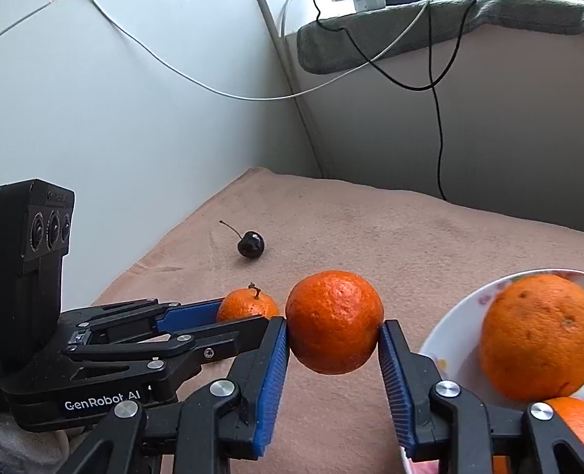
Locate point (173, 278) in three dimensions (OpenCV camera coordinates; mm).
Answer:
(-143, 49, 367)

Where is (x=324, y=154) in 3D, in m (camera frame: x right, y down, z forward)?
(0.060, -0.155, 0.593)

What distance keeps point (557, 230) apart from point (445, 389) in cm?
24.5

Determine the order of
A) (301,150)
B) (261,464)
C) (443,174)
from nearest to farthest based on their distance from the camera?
(261,464) → (443,174) → (301,150)

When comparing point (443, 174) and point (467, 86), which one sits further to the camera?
point (443, 174)

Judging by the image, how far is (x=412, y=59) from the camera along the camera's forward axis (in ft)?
1.138

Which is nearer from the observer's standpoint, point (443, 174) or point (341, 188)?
point (341, 188)

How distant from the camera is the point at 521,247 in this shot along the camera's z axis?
21.7cm

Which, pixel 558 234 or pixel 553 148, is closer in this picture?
pixel 558 234

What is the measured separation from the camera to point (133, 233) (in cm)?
40.7

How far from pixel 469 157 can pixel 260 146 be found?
329 millimetres

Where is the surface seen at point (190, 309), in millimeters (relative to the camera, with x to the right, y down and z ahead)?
(-64, 45, 191)

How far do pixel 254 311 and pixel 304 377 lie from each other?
0.077 meters

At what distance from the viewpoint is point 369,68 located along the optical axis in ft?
1.315

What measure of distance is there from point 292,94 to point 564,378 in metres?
0.567

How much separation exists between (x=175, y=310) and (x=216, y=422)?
0.434ft

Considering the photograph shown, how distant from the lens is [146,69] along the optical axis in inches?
14.11

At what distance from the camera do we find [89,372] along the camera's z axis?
11.0 centimetres

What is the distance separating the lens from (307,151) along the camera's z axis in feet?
1.979

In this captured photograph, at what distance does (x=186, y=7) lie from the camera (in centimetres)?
36.3

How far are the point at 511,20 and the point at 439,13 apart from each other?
90 mm

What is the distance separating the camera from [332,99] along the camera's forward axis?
0.488 m

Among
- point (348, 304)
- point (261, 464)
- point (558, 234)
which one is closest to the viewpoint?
point (348, 304)
